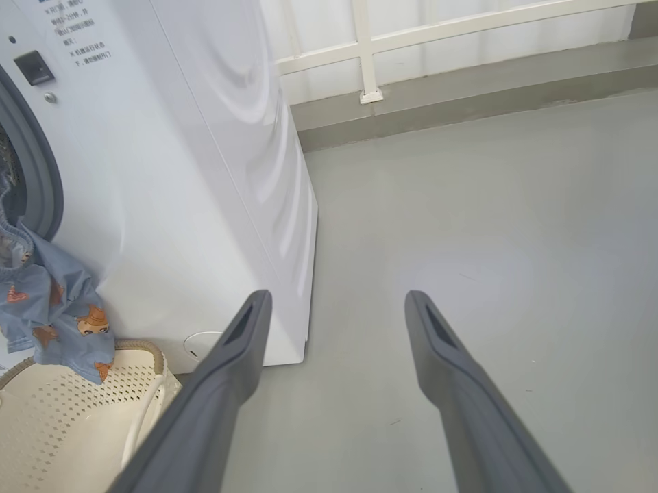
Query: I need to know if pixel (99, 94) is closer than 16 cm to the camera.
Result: no
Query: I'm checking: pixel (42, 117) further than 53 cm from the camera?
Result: no
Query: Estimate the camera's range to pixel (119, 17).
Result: 21.1 cm
